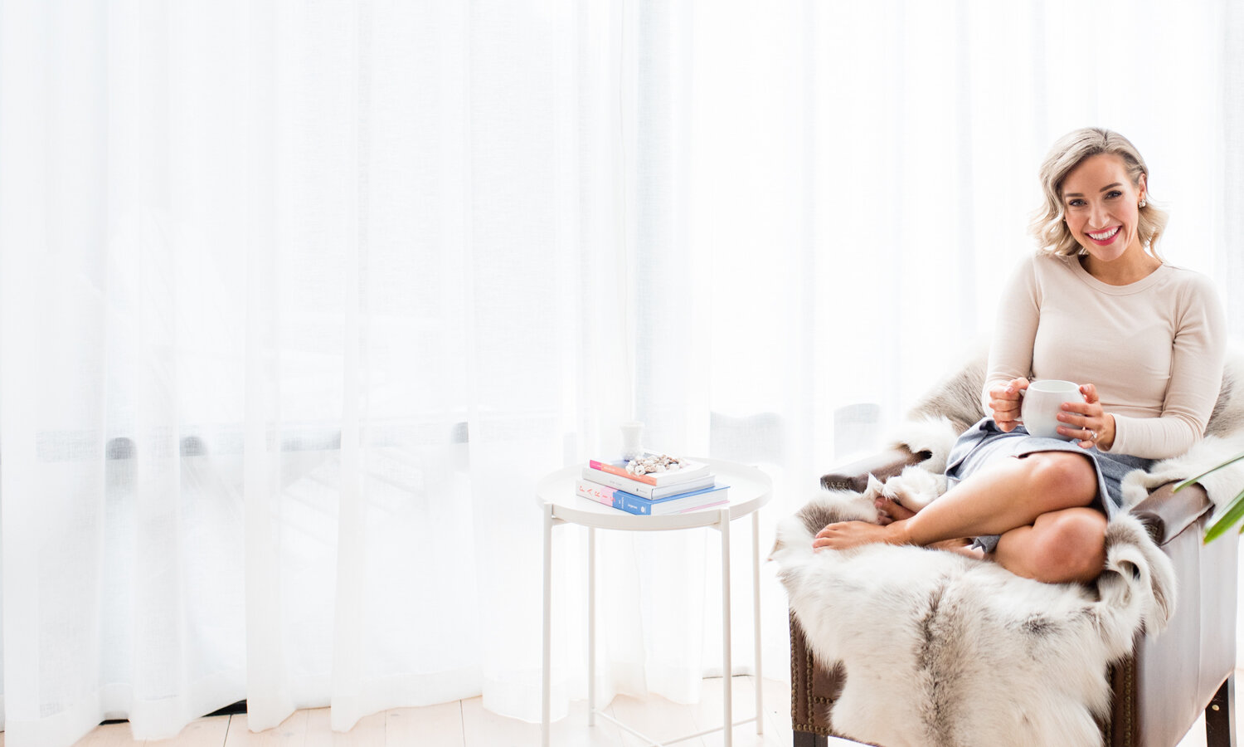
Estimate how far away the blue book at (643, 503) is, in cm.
161.4
